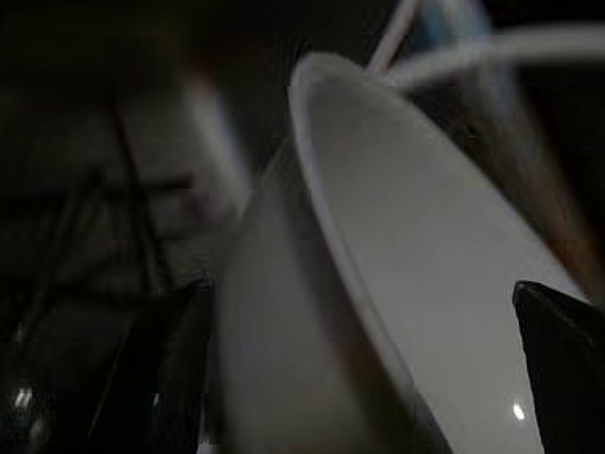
Query: farther from camera: the point at column 538, row 405 or the point at column 48, row 197?
Result: The farther one is the point at column 48, row 197.
Query: Find the depth of the point at column 35, row 151.
Result: Around 368 mm.
Query: How much distance separates the camera from the point at column 182, row 269?
Result: Approximately 414 mm.
Query: For this image, determine the depth of the point at column 340, row 402.
Result: Roughly 101 mm from the viewpoint.
Query: what depth is the point at column 216, row 31 at
Result: I'd estimate 411 mm.
Query: Distance of the point at column 181, row 235 from the lens?
Result: 421 mm or so.
